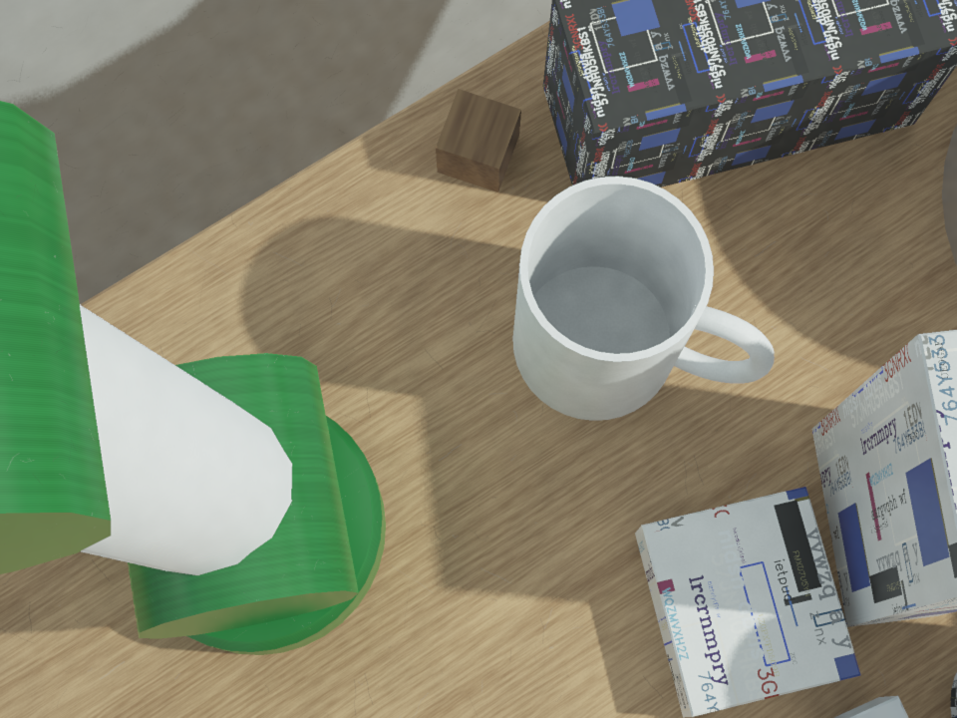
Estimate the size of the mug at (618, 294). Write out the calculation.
Actual size: about 8.8 cm
Edge pixels: (514, 322), (713, 269)
Apparent size = sqrt((713 - 514)^2 + (322 - 269)^2) = 206 px
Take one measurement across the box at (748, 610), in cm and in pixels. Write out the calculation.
Actual size: about 8.2 cm
Edge pixels: (722, 507), (771, 696)
Apparent size = sqrt((771 - 722)^2 + (696 - 507)^2) = 195 px
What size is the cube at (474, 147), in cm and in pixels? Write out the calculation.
Actual size: about 4.0 cm
Edge pixels: (464, 181), (490, 100)
Apparent size = sqrt((490 - 464)^2 + (181 - 100)^2) = 85 px
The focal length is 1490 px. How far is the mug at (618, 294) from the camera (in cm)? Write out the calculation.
Depth = focal length * actual size / apparent size = 1490 * 8.8 / 206 = 63.7 cm
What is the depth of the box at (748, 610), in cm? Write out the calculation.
Depth = focal length * actual size / apparent size = 1490 * 8.2 / 195 = 62.7 cm
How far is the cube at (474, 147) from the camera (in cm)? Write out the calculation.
Depth = focal length * actual size / apparent size = 1490 * 4.0 / 85 = 70.1 cm
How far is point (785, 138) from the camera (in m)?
0.687
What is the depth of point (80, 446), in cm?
31.5
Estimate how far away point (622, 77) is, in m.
0.624
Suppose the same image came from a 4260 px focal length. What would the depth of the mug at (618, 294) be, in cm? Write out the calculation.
Depth = focal length * actual size / apparent size = 4260 * 8.8 / 206 = 182.0 cm
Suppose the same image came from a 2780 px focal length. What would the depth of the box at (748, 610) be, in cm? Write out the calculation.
Depth = focal length * actual size / apparent size = 2780 * 8.2 / 195 = 116.9 cm
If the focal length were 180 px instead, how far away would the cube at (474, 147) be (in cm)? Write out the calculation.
Depth = focal length * actual size / apparent size = 180 * 4.0 / 85 = 8.5 cm
